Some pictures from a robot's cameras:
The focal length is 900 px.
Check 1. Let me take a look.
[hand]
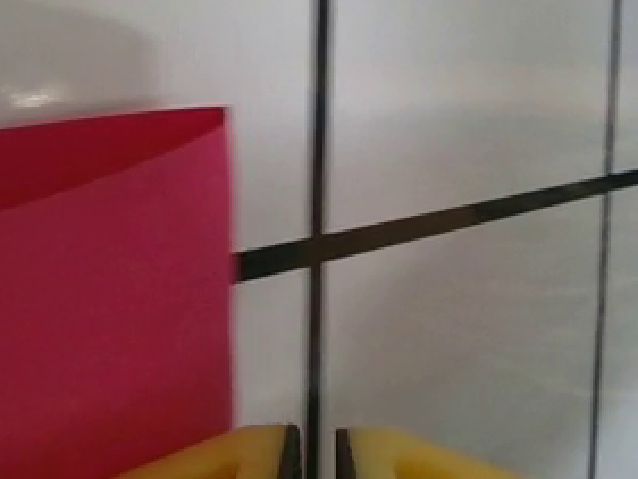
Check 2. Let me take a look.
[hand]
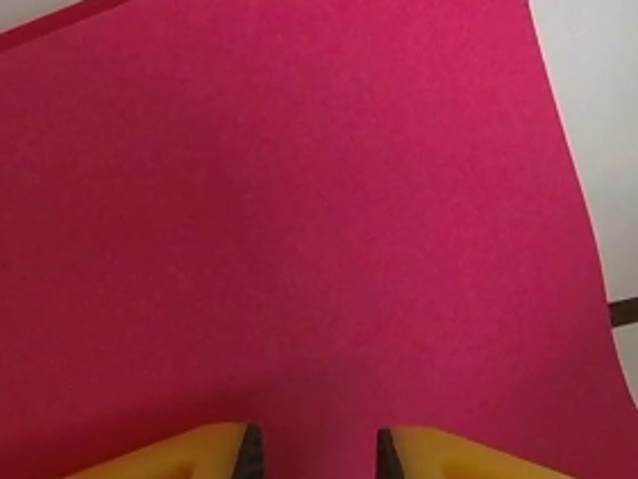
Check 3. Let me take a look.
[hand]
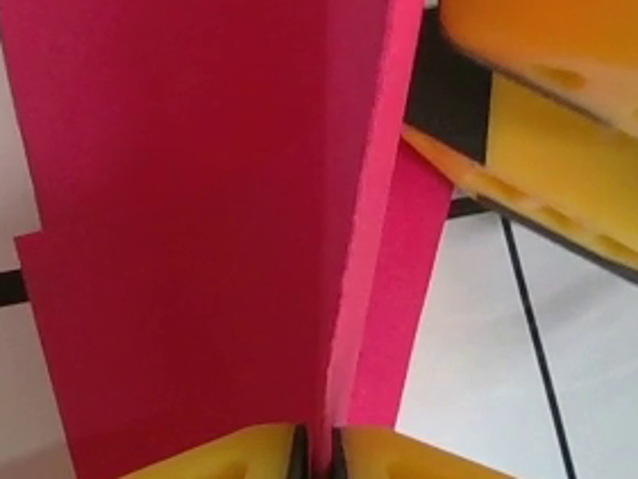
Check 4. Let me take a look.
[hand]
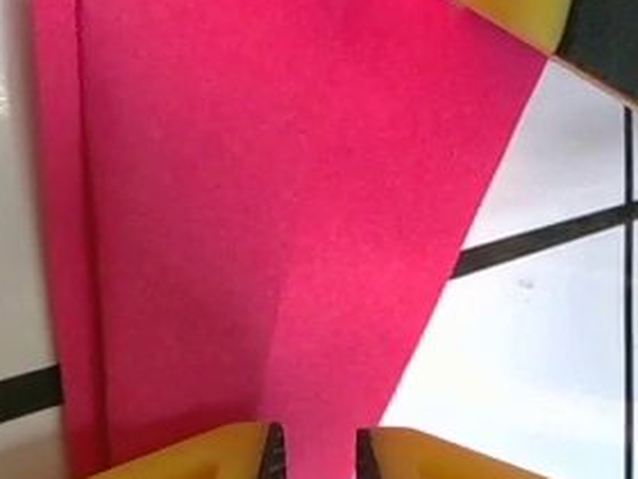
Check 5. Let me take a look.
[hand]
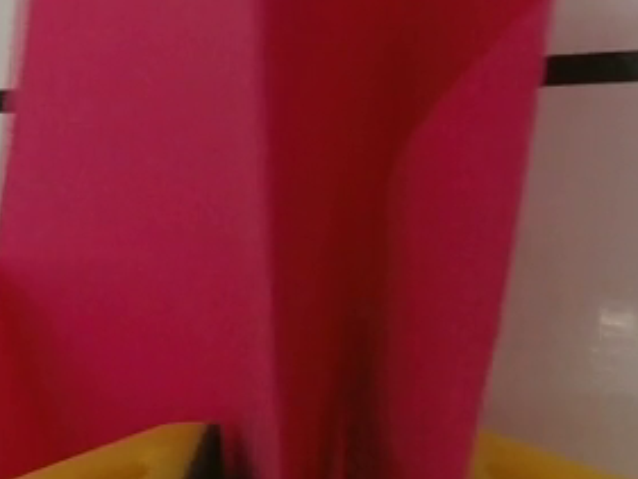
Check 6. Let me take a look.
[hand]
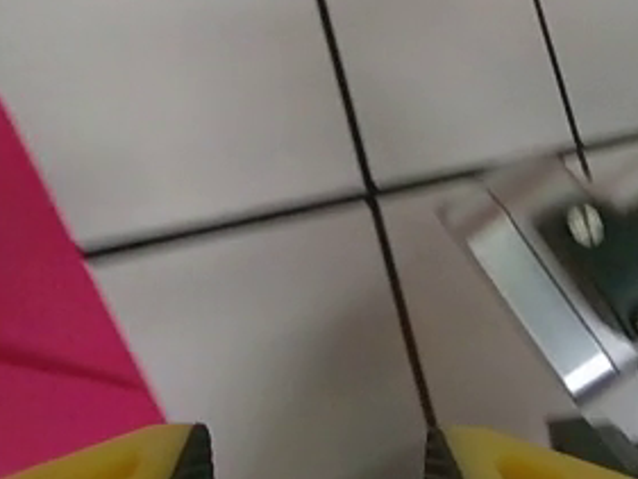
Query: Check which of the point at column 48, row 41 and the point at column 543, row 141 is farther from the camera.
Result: The point at column 543, row 141
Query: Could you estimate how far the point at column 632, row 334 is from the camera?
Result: 14.9 centimeters
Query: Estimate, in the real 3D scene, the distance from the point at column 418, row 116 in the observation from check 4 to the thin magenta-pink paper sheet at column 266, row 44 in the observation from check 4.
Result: 3.1 centimeters
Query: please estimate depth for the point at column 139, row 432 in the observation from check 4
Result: 9.5 centimeters
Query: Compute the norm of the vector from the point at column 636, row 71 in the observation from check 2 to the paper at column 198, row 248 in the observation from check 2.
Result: 8.2 centimeters
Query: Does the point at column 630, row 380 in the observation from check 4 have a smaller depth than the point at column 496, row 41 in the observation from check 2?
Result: No
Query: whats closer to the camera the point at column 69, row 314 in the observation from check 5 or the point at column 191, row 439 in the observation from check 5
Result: The point at column 191, row 439 in the observation from check 5
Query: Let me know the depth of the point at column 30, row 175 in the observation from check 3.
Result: 11.1 centimeters
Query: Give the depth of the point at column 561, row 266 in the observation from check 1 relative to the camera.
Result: 18.8 centimeters
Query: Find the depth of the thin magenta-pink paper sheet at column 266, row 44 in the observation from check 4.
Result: 10.0 centimeters
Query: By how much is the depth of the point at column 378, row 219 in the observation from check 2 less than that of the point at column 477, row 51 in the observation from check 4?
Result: 2.3 centimeters
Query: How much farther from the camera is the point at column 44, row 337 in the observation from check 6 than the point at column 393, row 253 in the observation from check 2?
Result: 6.1 centimeters
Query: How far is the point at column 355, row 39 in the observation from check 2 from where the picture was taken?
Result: 10.4 centimeters
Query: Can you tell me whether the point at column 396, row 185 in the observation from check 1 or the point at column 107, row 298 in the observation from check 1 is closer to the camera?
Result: The point at column 107, row 298 in the observation from check 1
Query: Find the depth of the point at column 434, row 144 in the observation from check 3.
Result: 14.5 centimeters
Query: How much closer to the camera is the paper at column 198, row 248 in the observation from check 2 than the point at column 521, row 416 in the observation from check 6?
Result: 16.2 centimeters
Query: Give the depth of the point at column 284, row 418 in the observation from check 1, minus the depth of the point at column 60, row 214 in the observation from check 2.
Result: 4.2 centimeters
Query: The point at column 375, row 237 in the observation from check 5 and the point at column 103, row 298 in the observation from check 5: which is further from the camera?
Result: The point at column 103, row 298 in the observation from check 5
